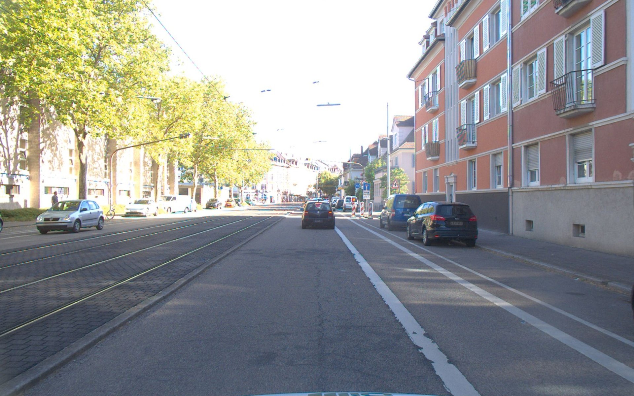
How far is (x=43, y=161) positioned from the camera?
38.8 meters

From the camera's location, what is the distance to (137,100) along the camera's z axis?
42.2 metres

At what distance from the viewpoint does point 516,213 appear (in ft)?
71.0

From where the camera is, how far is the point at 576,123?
55.0 feet

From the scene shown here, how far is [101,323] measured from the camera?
6.03 metres

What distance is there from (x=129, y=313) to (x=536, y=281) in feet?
25.1

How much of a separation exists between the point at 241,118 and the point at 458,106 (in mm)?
44436

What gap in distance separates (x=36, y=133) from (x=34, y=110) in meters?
6.35

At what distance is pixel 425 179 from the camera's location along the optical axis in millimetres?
40029

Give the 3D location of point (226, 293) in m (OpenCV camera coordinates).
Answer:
(-1.56, 1.53, 8.67)

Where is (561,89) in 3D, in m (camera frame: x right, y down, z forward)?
(7.94, -3.33, 17.66)

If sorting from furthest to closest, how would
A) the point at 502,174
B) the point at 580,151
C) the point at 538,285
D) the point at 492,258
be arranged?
the point at 502,174 → the point at 580,151 → the point at 492,258 → the point at 538,285

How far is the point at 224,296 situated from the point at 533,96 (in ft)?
55.1

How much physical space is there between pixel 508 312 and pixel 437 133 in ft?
97.3

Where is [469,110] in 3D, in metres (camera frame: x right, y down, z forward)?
(7.86, -4.27, 28.41)

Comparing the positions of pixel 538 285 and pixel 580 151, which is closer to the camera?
pixel 538 285

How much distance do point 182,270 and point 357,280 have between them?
348 cm

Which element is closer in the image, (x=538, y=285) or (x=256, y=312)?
(x=256, y=312)

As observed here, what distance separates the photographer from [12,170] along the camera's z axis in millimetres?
35982

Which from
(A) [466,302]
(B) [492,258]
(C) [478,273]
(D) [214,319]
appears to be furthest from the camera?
(B) [492,258]

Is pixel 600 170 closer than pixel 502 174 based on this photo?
Yes

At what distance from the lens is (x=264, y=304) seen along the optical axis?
783 cm

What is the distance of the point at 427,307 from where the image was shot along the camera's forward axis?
7.76 m
